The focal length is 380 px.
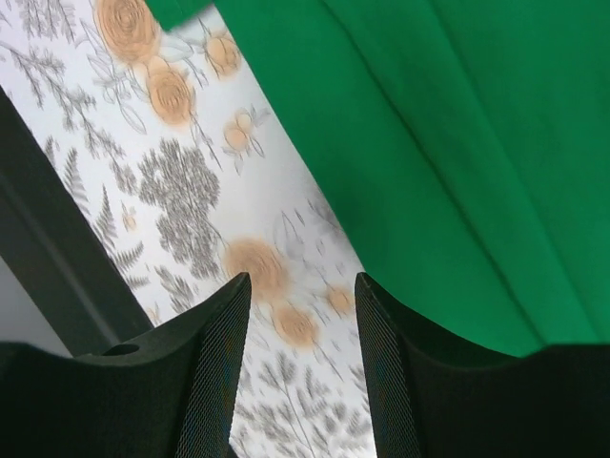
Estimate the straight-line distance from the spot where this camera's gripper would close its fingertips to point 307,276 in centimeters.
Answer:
6.0

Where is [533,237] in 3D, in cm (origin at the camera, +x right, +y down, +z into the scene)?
(9.6, 0.2, 15.7)

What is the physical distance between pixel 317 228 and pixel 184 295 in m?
0.11

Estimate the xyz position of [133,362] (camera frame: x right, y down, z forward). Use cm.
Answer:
(-2.9, 2.2, 6.3)

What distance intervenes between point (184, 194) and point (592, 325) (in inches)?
8.40

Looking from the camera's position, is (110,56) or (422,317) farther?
(110,56)

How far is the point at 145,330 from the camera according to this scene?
0.28 metres

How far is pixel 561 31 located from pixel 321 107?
91 millimetres

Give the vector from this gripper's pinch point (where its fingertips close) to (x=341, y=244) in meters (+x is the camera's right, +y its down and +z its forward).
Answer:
(0.020, -0.013, 0.044)

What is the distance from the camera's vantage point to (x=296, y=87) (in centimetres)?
16.6

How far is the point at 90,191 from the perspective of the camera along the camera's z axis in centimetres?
24.5

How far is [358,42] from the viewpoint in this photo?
0.492 feet

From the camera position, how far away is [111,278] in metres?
0.27

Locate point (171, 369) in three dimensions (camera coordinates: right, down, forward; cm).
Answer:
(-2.3, 2.3, 6.3)

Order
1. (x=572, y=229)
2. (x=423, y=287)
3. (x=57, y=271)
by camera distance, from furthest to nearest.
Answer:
(x=57, y=271)
(x=423, y=287)
(x=572, y=229)

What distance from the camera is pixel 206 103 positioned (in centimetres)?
18.9

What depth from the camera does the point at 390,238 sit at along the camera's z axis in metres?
0.18

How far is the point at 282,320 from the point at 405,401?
0.523ft

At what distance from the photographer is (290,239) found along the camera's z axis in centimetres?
20.3

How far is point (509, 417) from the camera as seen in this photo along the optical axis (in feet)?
0.14

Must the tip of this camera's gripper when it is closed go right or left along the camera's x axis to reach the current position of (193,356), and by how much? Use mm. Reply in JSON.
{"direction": "left", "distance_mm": 21}

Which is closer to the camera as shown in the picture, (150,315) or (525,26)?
(525,26)

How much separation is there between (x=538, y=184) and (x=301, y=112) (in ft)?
0.34

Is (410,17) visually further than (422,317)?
Yes

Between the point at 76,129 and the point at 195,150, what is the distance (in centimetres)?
8.7

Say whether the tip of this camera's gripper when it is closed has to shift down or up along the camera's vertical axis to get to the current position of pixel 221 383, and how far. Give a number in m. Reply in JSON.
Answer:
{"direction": "down", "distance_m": 0.020}

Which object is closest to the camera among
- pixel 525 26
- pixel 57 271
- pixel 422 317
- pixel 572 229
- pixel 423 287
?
pixel 422 317
